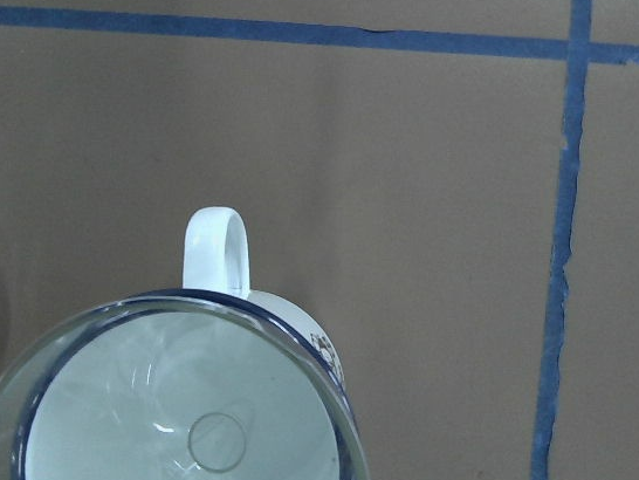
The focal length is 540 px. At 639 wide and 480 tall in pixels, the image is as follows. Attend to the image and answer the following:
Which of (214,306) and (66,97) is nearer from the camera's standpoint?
(214,306)

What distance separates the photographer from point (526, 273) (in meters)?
0.258

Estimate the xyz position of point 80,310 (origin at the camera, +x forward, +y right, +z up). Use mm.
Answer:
(268, -119, -35)

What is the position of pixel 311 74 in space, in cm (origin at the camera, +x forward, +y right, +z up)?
(26.5, -0.4, 8.0)

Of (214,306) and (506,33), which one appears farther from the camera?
(506,33)

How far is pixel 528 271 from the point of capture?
258 millimetres

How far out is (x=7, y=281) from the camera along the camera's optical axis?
27.0 centimetres

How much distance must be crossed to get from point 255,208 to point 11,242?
124 mm

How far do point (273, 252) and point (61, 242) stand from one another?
4.17 inches

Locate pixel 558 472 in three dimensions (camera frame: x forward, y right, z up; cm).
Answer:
(25.5, 11.3, -11.0)

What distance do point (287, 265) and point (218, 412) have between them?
97mm

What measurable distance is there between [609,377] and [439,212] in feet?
0.363

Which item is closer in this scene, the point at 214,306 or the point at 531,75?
the point at 214,306

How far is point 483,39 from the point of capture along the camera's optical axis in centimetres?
26.1

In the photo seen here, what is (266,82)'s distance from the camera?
0.266 meters

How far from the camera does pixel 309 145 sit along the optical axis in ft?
0.866

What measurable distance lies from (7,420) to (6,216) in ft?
0.447

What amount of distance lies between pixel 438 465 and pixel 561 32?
21.4 centimetres

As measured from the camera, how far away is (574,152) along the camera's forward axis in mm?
258

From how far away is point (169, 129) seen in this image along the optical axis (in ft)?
0.878

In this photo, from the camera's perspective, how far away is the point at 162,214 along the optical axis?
0.267m
